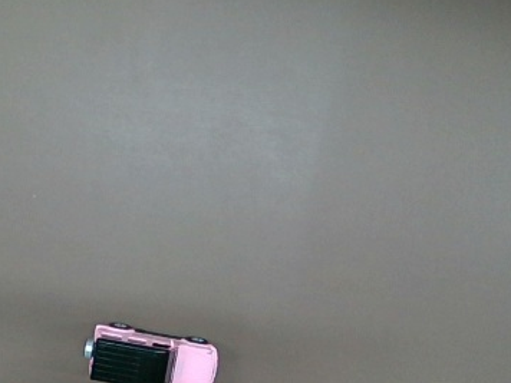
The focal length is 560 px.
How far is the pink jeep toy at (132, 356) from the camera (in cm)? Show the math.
Real span ≈ 13.1 cm
Opposite edges: (85, 347), (216, 372)
Apparent span = √((216 − 85)² + (372 − 347)²) = 133 px
Distance from the camera = focal length × real span / apparent span = 560 × 13.1 / 133 = 55.2 cm
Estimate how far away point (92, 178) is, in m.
0.560
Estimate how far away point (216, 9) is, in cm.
54.2
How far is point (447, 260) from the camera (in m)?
0.569
